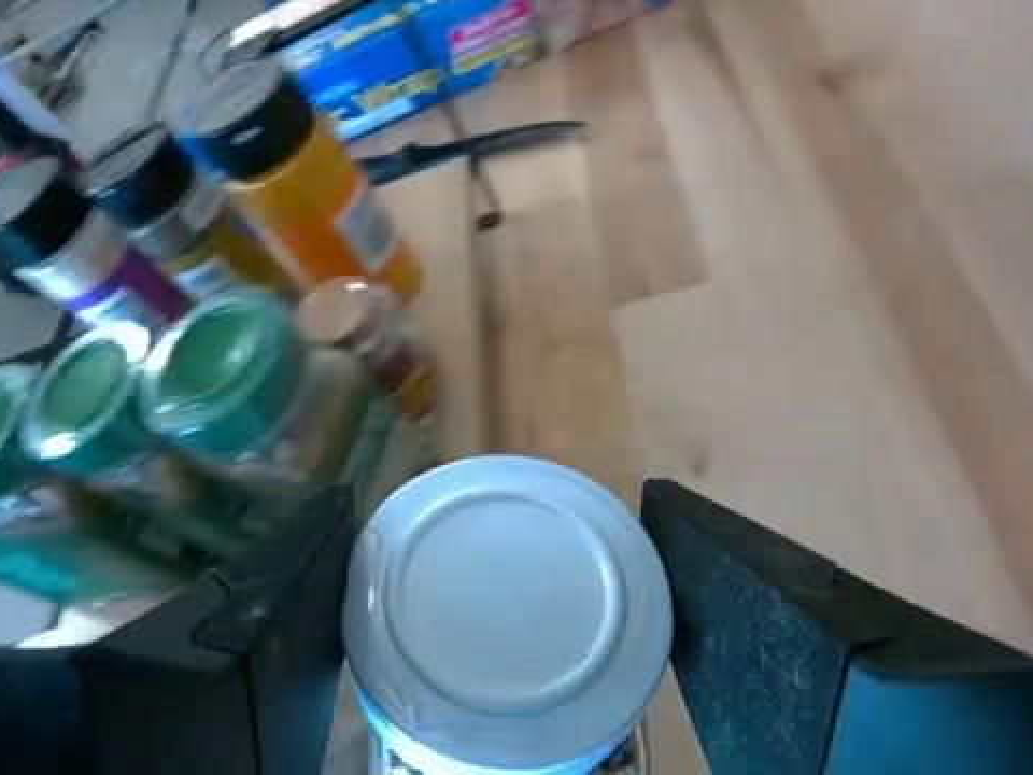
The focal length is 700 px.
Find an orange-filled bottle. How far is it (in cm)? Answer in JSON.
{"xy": [257, 132], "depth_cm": 24.3}
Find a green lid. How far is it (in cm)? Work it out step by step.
Pixel: (224, 364)
Edge pixels: (186, 445), (266, 293)
Size in the image = sqrt((266 - 186)^2 + (445 - 293)^2) = 172 px
True size: about 4.4 cm
Distance from the camera = focal length * true size / size in the image = 700 * 4.4 / 172 = 17.9 cm
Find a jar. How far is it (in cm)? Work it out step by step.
Pixel: (347, 315)
Edge pixels: (314, 289), (435, 382)
Size in the image = sqrt((435 - 314)^2 + (382 - 289)^2) = 153 px
True size: about 5.6 cm
Distance from the camera = focal length * true size / size in the image = 700 * 5.6 / 153 = 25.6 cm
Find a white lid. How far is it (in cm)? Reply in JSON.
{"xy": [506, 623], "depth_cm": 8.9}
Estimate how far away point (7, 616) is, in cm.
158.5
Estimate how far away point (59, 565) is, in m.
0.243
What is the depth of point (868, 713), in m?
0.056
